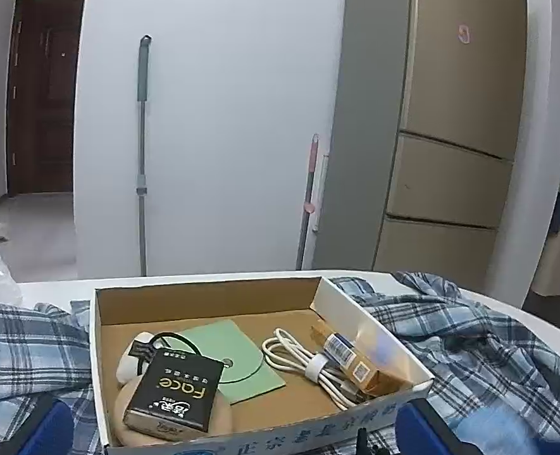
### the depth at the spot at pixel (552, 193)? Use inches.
55.7 inches, roughly.

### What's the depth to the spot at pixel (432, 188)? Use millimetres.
The camera is 1110 millimetres from the spot at pixel (432, 188).

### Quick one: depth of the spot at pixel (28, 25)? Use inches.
114.1 inches, roughly.

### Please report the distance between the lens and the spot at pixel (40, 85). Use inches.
About 123.1 inches from the camera.

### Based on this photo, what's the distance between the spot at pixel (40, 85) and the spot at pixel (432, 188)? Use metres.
It's about 3.663 metres.

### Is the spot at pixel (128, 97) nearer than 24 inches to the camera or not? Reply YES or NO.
NO.

